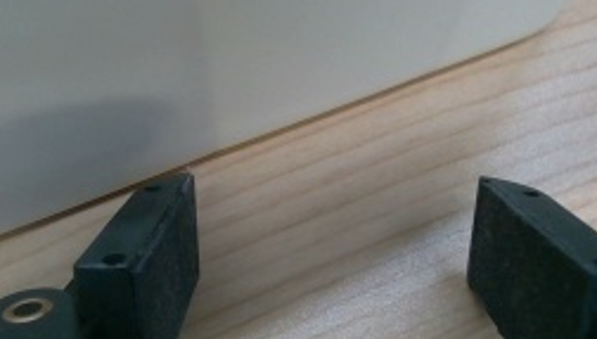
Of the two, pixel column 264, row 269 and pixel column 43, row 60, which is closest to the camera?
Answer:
pixel column 43, row 60
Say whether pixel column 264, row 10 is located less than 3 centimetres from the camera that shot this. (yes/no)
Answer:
no
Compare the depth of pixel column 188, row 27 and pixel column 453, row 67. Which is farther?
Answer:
pixel column 453, row 67
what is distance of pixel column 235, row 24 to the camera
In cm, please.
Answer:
8.5 centimetres
